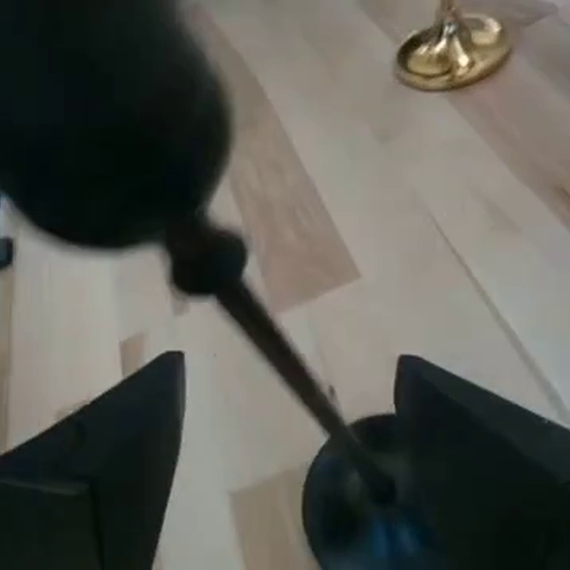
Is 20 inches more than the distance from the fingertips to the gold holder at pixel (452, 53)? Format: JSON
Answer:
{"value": true}
